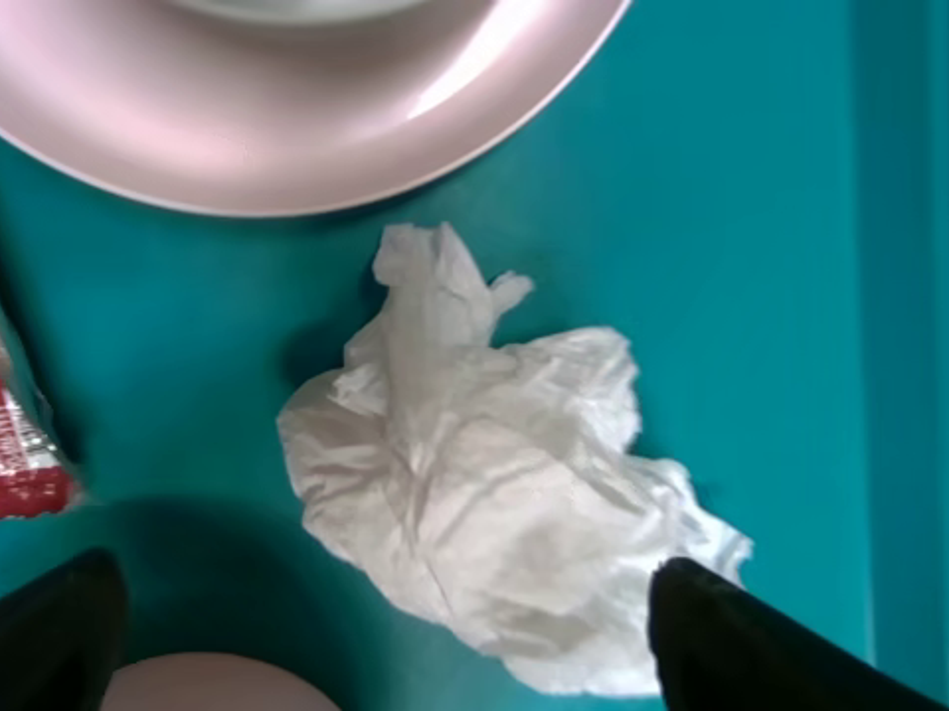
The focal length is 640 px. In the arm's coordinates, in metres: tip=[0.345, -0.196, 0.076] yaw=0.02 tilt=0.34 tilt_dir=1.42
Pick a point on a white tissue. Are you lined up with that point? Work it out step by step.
White tissue: at (475, 490)
Where the gripper would land: (375, 493)
Error right in the image: about 0.022 m
Error up in the image: about 0.002 m
Image right, in the arm's axes = (cos(yaw), sin(yaw)) = (cos(0.02), sin(0.02)) = (1.000, 0.020)
Image up, in the arm's axes = (-sin(yaw), cos(yaw)) = (-0.020, 1.000)
Move = error right * image right + error up * image up = 0.022 * (1.000, 0.020) + 0.002 * (-0.020, 1.000) = (0.022, 0.002) m
Target = tip + move = (0.345, -0.196) + (0.022, 0.002) = (0.367, -0.194) m
Length of the move = sqrt(0.022^2 + 0.002^2) = 0.022 m
Lined up (within 0.02 m)? 0.022 >= 0.02, so no
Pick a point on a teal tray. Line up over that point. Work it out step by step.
Teal tray: at (716, 204)
Where the gripper would land: (375, 493)
Error right in the image: about 0.091 m
Error up in the image: about 0.066 m
Image right, in the arm's axes = (cos(yaw), sin(yaw)) = (cos(0.02), sin(0.02)) = (1.000, 0.020)
Image up, in the arm's axes = (-sin(yaw), cos(yaw)) = (-0.020, 1.000)
Move = error right * image right + error up * image up = 0.091 * (1.000, 0.020) + 0.066 * (-0.020, 1.000) = (0.090, 0.068) m
Target = tip + move = (0.345, -0.196) + (0.090, 0.068) = (0.435, -0.128) m
Length of the move = sqrt(0.090^2 + 0.068^2) = 0.113 m
Lined up to begin with (within 0.02 m)? 0.113 >= 0.02, so no
